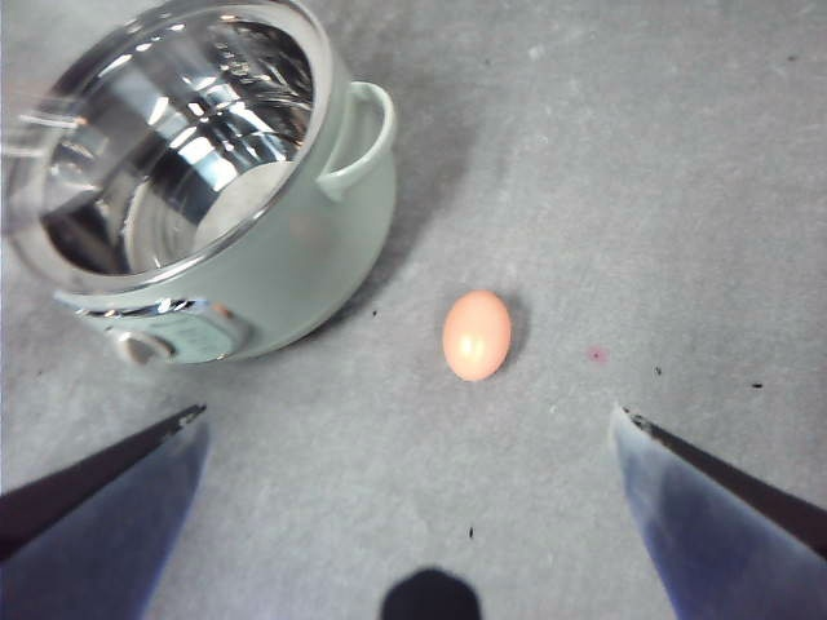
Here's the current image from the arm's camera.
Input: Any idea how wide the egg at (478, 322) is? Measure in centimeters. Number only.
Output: 4.3
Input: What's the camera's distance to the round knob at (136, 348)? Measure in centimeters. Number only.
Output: 35.7
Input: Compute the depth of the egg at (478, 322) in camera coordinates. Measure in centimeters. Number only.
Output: 36.0
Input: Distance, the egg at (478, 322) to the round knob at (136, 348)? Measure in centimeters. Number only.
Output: 21.0
